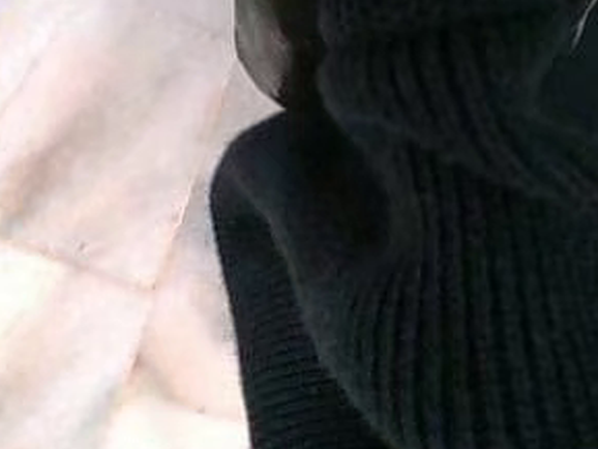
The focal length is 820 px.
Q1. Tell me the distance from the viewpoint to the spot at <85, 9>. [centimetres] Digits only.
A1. 75.4

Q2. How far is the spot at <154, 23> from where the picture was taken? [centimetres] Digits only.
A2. 76.5

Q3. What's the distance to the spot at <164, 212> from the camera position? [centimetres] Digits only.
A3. 83.3

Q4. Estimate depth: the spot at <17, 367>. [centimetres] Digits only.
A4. 88.6

